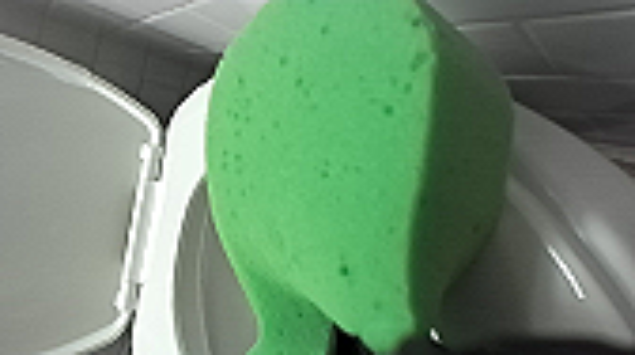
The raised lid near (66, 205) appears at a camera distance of 364 millimetres.
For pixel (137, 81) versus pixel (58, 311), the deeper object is pixel (137, 81).
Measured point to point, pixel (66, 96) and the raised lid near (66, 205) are 119 millimetres apart.
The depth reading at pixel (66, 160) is 357 millimetres.
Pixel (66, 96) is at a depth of 343 millimetres.
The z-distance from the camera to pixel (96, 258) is 383 millimetres.
